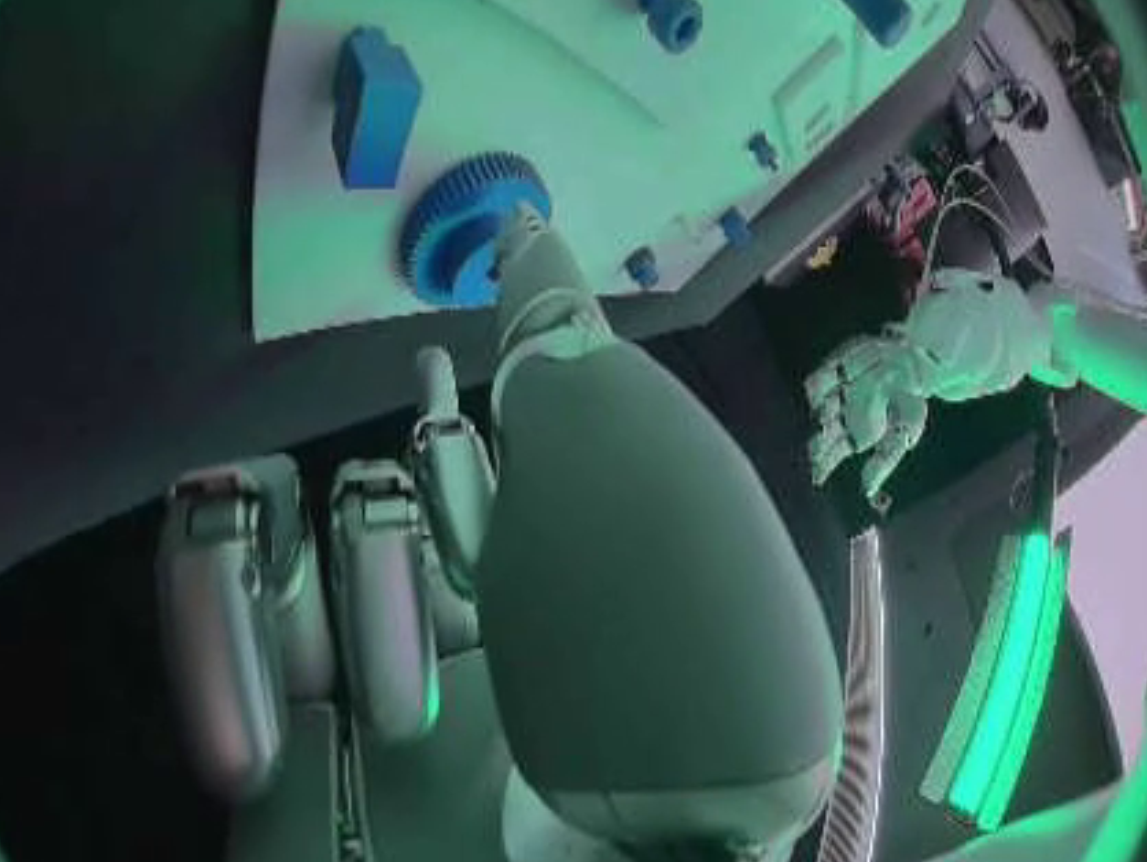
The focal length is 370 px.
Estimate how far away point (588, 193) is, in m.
0.16
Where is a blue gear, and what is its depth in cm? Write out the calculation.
Position in the image: (445, 248)
Edge pixels: (424, 297), (516, 156)
Size in the image = sqrt((516 - 424)**2 + (297 - 156)**2) = 168 px
Actual size ~ 5.4 cm
Distance from the camera = focal length * actual size / size in the image = 370 * 5.4 / 168 = 11.9 cm
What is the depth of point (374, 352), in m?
0.18
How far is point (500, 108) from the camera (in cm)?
9.9
